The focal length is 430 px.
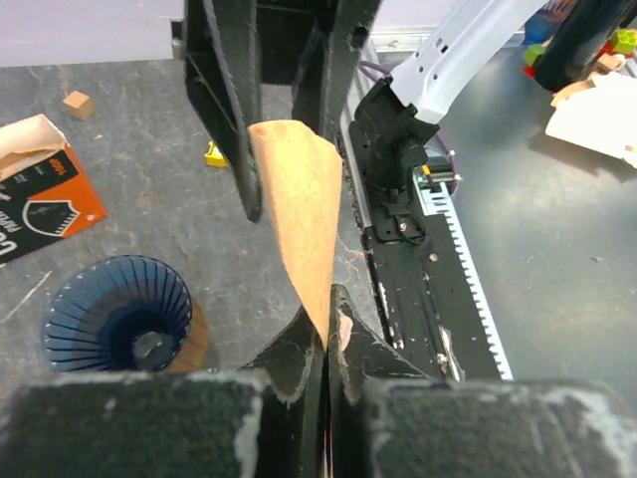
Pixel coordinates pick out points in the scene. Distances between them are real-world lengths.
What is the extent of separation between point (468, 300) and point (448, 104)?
232 millimetres

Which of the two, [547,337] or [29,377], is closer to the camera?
[29,377]

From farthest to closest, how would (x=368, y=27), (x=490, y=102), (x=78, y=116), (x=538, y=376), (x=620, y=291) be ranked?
(x=490, y=102)
(x=78, y=116)
(x=620, y=291)
(x=538, y=376)
(x=368, y=27)

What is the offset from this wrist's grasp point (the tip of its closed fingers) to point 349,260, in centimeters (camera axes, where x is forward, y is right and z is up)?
(38.8, 3.6, -0.8)

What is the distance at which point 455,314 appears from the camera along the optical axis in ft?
1.67

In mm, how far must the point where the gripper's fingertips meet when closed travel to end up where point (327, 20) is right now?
117

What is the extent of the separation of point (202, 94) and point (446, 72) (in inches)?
11.68

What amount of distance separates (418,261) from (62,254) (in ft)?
1.41

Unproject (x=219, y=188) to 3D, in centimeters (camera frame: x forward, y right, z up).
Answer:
(57.2, -13.0, 6.6)

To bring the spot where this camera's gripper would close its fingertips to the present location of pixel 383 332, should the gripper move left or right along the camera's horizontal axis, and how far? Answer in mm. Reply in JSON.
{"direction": "right", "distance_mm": 73}

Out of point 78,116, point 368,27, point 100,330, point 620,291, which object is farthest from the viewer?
point 78,116

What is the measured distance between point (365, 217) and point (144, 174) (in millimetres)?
296

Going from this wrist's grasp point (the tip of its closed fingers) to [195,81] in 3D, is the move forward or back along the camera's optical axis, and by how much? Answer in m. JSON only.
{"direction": "forward", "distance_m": 0.058}

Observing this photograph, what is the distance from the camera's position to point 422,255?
54.4cm

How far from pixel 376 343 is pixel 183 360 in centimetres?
24.0

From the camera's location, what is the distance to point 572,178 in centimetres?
62.2

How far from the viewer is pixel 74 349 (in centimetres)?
29.5

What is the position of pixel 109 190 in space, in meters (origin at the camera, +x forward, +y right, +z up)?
(0.559, -0.267, 0.062)

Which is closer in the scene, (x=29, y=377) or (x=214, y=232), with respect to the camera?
(x=29, y=377)

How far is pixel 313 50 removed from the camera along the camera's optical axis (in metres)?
0.20

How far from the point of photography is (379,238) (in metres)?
0.55

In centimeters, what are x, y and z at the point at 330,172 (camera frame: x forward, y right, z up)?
(12.1, 0.4, 1.9)

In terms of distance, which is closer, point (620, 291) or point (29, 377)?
point (29, 377)

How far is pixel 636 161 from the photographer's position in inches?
24.37

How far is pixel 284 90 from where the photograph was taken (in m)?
0.66

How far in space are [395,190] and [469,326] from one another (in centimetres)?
19.5

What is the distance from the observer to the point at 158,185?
56.7 cm
